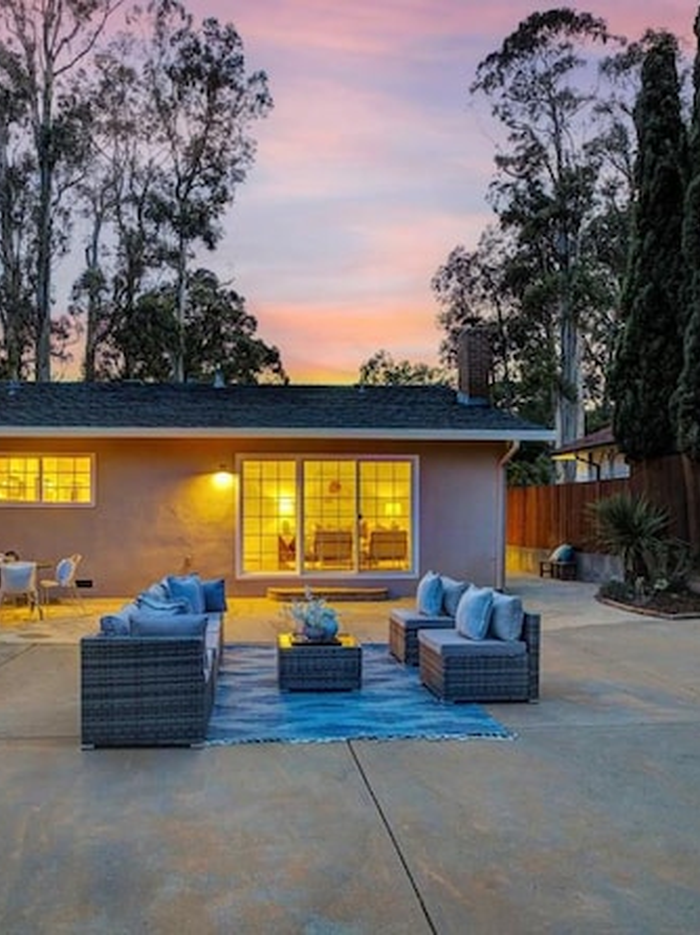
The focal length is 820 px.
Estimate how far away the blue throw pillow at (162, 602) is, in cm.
551.2
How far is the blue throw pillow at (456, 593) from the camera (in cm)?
701.2
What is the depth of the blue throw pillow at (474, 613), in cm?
589.3
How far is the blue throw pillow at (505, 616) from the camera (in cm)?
571.1
